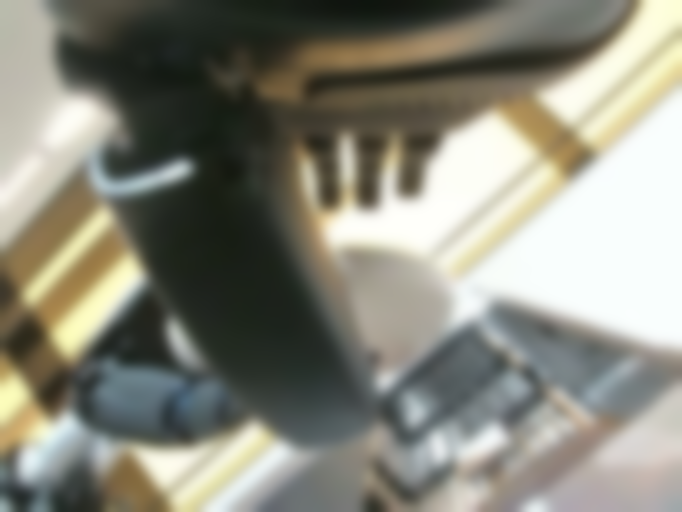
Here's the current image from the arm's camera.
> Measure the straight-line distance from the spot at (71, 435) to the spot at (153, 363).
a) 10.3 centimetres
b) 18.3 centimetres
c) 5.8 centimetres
a
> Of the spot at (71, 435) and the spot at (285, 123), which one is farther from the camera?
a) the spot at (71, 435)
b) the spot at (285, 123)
a
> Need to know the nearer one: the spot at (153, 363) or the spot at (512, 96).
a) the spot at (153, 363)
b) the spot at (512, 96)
b
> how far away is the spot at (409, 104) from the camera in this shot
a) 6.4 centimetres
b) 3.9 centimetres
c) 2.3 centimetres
a
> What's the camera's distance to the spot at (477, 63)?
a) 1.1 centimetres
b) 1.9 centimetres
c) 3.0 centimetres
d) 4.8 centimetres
d
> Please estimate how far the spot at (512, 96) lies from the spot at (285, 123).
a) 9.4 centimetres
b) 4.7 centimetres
b
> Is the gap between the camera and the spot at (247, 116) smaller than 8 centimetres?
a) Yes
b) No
a
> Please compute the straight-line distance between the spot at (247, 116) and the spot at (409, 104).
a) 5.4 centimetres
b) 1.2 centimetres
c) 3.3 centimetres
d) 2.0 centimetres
c
